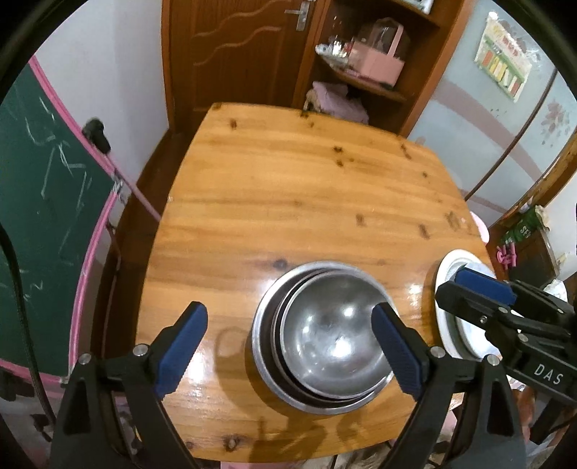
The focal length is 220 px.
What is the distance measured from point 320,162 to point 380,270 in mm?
219

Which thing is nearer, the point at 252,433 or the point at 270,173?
the point at 252,433

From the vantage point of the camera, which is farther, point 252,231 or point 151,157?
point 151,157

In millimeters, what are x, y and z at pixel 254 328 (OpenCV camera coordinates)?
(-28, 72, 181)

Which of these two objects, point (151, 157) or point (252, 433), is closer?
point (252, 433)

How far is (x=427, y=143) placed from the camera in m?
0.804

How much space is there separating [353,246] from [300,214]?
0.089 meters

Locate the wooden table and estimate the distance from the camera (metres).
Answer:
[307,201], 0.330 metres

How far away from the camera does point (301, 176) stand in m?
0.356

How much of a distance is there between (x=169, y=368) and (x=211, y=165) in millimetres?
333

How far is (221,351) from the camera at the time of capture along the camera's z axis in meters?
0.209

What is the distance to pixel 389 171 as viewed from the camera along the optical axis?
0.418 m

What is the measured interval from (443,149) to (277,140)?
36.92 inches

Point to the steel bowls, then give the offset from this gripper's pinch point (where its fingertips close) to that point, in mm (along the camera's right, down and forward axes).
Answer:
(324,339), offset (32, 45, 43)

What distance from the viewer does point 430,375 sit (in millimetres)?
58

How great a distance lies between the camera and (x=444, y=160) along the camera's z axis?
0.876 m

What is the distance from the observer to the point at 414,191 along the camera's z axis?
1.323 feet

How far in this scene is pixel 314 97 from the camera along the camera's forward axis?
100.8cm

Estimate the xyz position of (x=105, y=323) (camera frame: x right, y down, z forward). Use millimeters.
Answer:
(-803, 349, 689)

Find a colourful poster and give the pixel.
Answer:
(503, 73)
